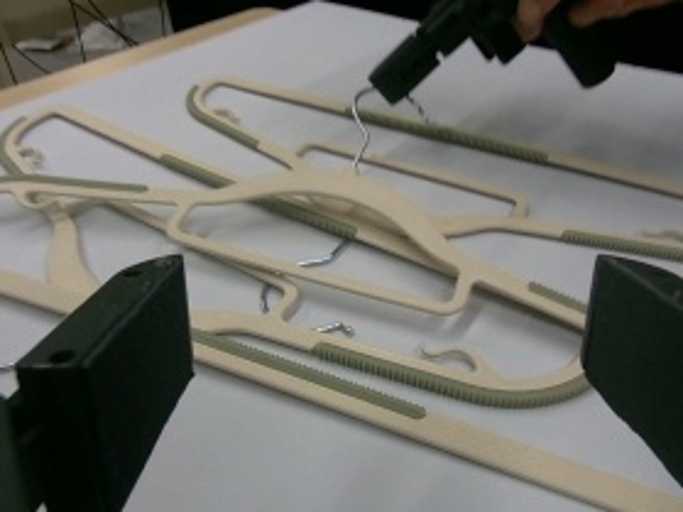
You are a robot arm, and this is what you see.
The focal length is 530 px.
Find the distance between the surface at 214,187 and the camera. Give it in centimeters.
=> It's about 33 centimeters away.
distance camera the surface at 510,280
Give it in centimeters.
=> The depth is 26 centimeters.
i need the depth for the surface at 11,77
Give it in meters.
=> It's about 1.49 meters away.
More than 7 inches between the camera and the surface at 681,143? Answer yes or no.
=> Yes
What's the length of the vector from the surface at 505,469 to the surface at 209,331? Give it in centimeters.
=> I'd say 13 centimeters.
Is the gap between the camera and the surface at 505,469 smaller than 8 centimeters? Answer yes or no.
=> No
